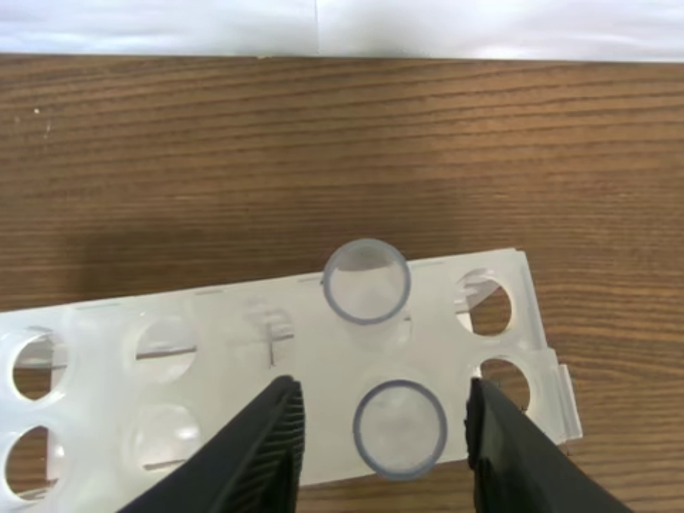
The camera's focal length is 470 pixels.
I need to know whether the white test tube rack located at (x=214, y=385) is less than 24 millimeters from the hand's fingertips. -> no
